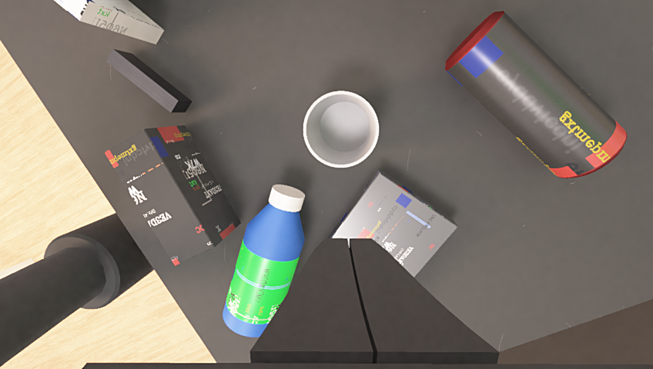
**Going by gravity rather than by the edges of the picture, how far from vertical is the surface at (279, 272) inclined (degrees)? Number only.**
54

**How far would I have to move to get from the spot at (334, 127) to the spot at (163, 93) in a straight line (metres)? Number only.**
0.154

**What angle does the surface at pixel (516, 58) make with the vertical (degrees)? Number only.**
84

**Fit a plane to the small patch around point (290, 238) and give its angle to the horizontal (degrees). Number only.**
50

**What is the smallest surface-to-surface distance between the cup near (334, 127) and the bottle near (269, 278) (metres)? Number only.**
0.041

